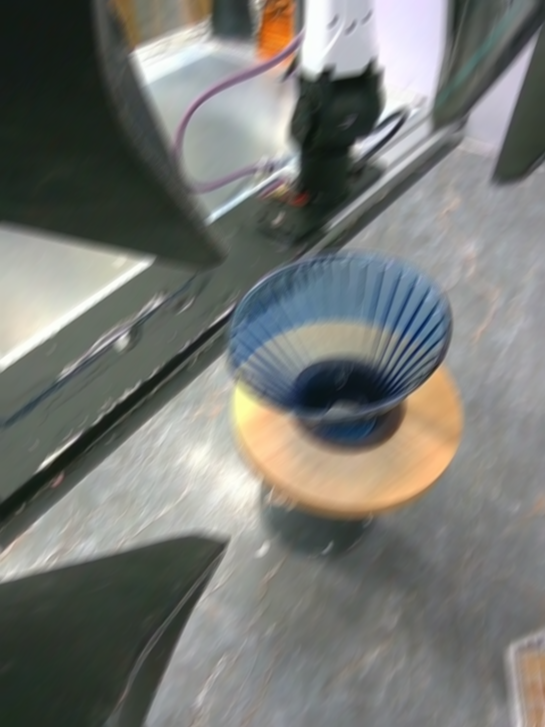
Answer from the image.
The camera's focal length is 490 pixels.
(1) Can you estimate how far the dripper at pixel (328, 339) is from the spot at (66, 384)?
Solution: The distance is about 0.290 metres.
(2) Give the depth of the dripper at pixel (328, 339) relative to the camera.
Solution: The depth is 0.257 metres.
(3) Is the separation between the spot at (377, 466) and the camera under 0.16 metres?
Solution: No.
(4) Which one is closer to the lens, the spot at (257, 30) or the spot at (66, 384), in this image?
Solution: The spot at (66, 384) is nearer the lens.
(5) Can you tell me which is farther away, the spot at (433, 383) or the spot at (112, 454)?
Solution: Looks like the spot at (112, 454).
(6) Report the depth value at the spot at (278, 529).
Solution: Estimated at 0.357 metres.
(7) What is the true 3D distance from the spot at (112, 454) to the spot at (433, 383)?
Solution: Estimated: 0.264 metres.
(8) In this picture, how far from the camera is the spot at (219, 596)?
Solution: Close to 0.327 metres.
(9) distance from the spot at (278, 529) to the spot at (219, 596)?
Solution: About 0.064 metres, straight-line.
